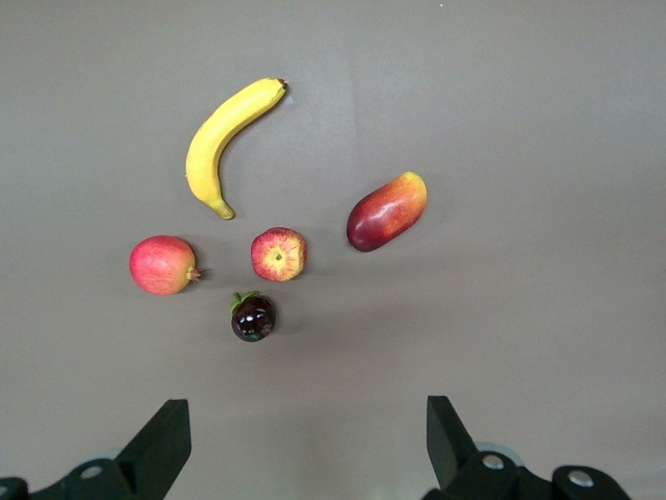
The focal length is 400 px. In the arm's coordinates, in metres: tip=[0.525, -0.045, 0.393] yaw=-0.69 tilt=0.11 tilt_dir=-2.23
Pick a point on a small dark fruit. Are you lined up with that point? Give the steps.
Small dark fruit: pixel (253, 311)
Where the gripper would land: (327, 241)
Offset right in the image ≈ -0.097 m
Offset up in the image ≈ -0.083 m
Image right, in the arm's axes = (cos(yaw), sin(yaw)) = (cos(-0.69), sin(-0.69)) = (0.771, -0.637)
Image up, in the arm's axes = (-sin(yaw), cos(yaw)) = (0.637, 0.771)
Move = offset right × image right + offset up × image up = -0.097 × (0.771, -0.637) + (-0.083) × (0.637, 0.771) = (-0.128, -0.002) m
Target = tip + move = (0.525, -0.045) + (-0.128, -0.002) = (0.397, -0.047) m
Distance to move = √((-0.128)² + (-0.002)²) = 0.128 m
Lined up (within 0.02 m)? 0.128 ≥ 0.02, so no
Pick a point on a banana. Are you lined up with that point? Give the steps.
Banana: pixel (262, 94)
Where the gripper would land: (327, 241)
Offset right in the image ≈ -0.072 m
Offset up in the image ≈ 0.187 m
Image right, in the arm's axes = (cos(yaw), sin(yaw)) = (cos(-0.69), sin(-0.69)) = (0.771, -0.637)
Image up, in the arm's axes = (-sin(yaw), cos(yaw)) = (0.637, 0.771)
Move = offset right × image right + offset up × image up = -0.072 × (0.771, -0.637) + 0.187 × (0.637, 0.771) = (0.064, 0.190) m
Target = tip + move = (0.525, -0.045) + (0.064, 0.190) = (0.589, 0.145) m
Distance to move = √(0.064² + 0.190²) = 0.200 m
Lined up (within 0.02 m)? 0.200 ≥ 0.02, so no
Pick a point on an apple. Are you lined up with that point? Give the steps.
Apple: pixel (278, 252)
Where the gripper would land: (327, 241)
Offset right in the image ≈ -0.059 m
Offset up in the image ≈ -0.002 m
Image right, in the arm's axes = (cos(yaw), sin(yaw)) = (cos(-0.69), sin(-0.69)) = (0.771, -0.637)
Image up, in the arm's axes = (-sin(yaw), cos(yaw)) = (0.637, 0.771)
Move = offset right × image right + offset up × image up = -0.059 × (0.771, -0.637) + (-0.002) × (0.637, 0.771) = (-0.047, 0.036) m
Target = tip + move = (0.525, -0.045) + (-0.047, 0.036) = (0.478, -0.009) m
Distance to move = √((-0.047)² + 0.036²) = 0.059 m
Lined up (within 0.02 m)? 0.059 ≥ 0.02, so no
